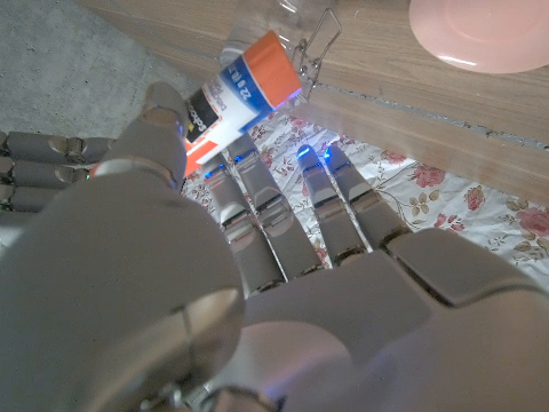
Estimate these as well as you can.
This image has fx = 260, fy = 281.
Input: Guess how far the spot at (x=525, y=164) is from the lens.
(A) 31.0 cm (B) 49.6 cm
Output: A
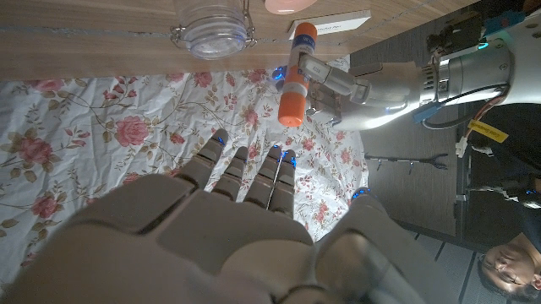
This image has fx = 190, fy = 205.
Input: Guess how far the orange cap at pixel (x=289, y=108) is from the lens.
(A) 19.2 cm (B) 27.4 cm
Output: A
